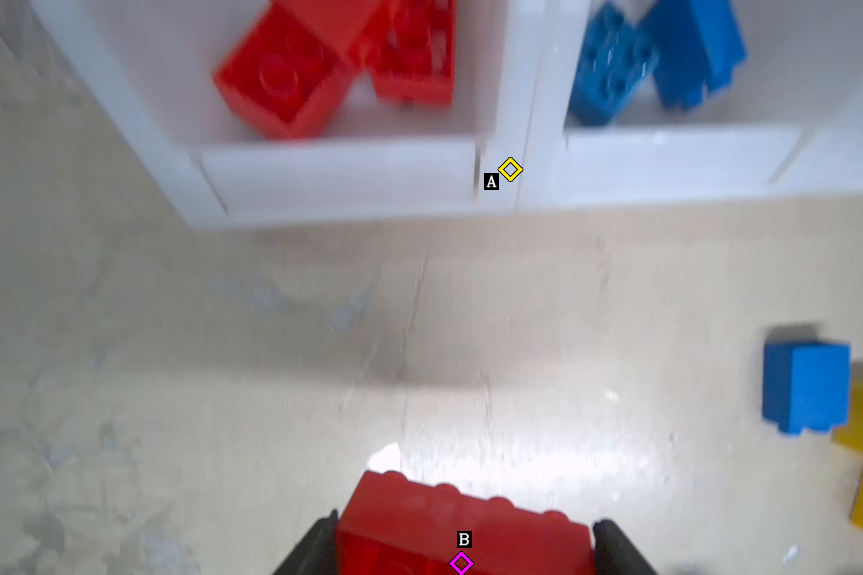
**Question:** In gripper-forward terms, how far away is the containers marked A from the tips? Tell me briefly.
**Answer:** It's 8.0 cm.

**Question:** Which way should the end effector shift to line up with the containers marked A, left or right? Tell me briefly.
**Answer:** Confirmed: right.

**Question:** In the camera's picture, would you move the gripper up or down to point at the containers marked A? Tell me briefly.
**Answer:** Shift up, then it points at the containers marked A.

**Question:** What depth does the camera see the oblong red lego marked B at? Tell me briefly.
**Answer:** Approximately 8.7 cm.

